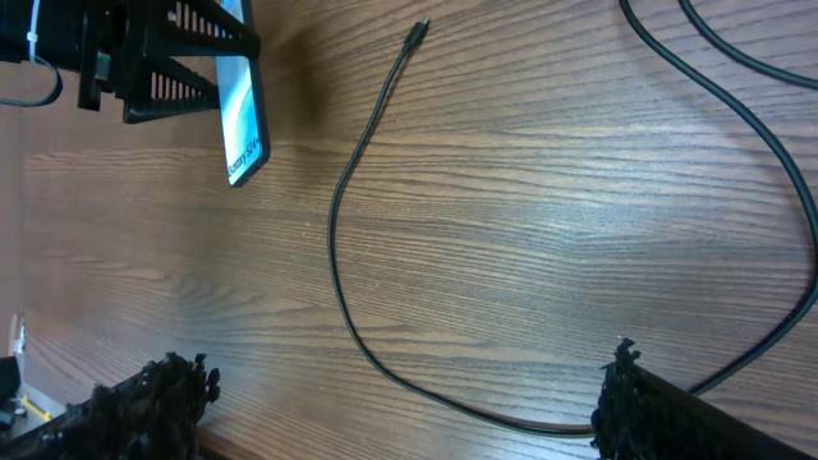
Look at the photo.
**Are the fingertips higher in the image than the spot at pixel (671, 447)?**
yes

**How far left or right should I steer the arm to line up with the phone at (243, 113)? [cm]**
left: 12.3

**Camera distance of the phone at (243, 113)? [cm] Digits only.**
30.9

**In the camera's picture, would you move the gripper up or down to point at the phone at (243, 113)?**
up

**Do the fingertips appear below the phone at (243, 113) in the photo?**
yes

